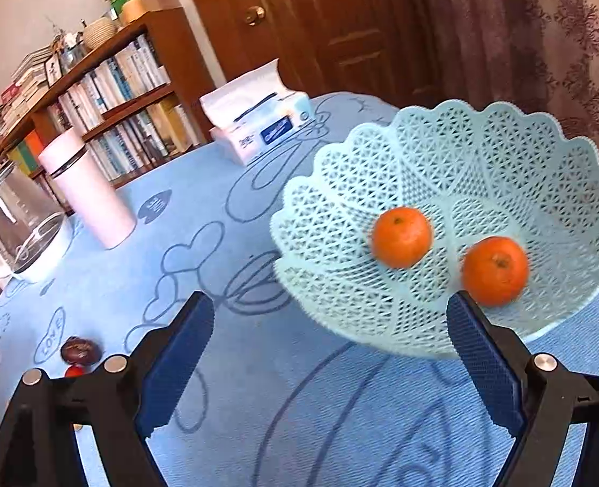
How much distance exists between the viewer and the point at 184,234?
1.125 feet

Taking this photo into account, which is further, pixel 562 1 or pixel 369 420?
pixel 562 1

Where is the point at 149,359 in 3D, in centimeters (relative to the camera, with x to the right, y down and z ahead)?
(-4.1, 3.2, 7.9)

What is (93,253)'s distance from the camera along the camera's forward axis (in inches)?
15.85

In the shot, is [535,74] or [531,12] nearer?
[531,12]

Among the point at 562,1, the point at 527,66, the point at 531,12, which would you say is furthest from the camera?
the point at 527,66

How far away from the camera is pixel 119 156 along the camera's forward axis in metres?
1.226

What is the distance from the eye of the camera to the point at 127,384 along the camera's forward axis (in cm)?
7.0

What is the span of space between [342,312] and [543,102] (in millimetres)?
780

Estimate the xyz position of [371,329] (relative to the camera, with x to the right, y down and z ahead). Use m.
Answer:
(0.035, 0.043, 0.158)

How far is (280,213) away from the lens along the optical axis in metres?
0.212

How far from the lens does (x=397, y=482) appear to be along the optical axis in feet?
0.385

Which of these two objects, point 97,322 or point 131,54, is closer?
point 97,322

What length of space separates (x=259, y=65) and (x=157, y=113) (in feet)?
1.356

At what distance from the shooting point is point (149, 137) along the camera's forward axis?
3.767 feet

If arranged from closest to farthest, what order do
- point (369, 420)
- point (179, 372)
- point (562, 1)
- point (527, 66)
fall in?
point (179, 372) → point (369, 420) → point (562, 1) → point (527, 66)

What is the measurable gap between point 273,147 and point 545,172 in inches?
12.97

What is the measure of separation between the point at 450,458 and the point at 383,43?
1172 millimetres

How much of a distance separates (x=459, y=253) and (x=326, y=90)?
1066 mm

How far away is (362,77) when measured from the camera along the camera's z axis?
3.451 ft

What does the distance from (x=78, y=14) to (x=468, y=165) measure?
1.452m

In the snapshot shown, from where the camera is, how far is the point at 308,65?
1051 mm

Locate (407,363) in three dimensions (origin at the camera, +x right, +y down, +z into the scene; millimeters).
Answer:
(56, 66, 163)
